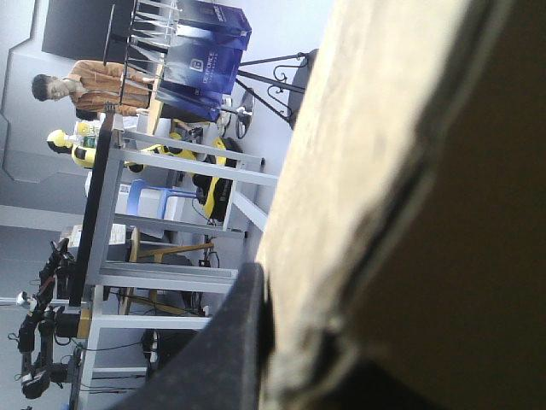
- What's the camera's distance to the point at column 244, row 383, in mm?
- It's 64 millimeters away.
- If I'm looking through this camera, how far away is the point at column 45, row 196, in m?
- The depth is 4.308 meters.
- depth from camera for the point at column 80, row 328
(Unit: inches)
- About 56.7 inches from the camera.
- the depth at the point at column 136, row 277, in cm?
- Maybe 164.1 centimeters.
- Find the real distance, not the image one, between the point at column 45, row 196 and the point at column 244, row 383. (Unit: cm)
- Best guess: 481.1 centimeters.
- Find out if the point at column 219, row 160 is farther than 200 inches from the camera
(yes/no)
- No
